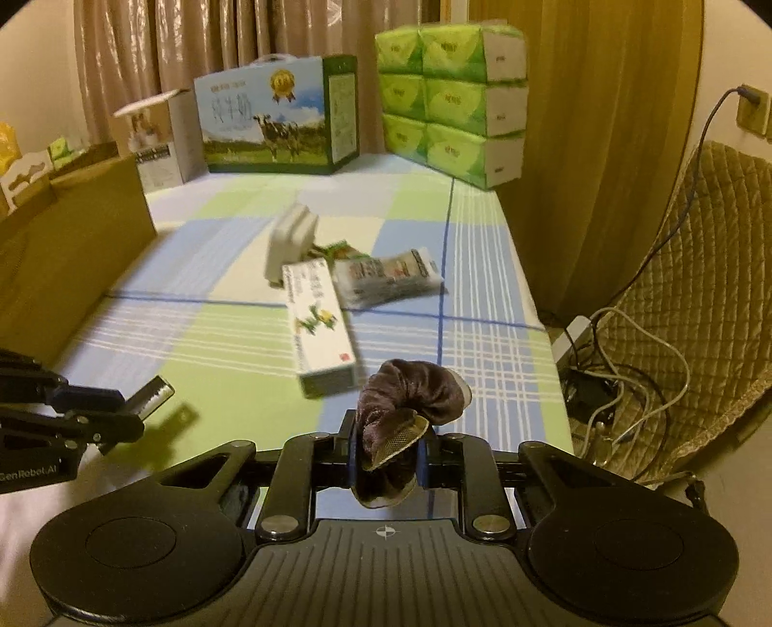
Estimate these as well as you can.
Q: How wide is the small white box at <325, 360>, so I know how far to open the claw (inches)? Just the number.
A: 1.5
Q: what's the real distance the small white box at <325, 360> to the cardboard box at <157, 129>
I need it in inches. Just the number.
A: 23.5
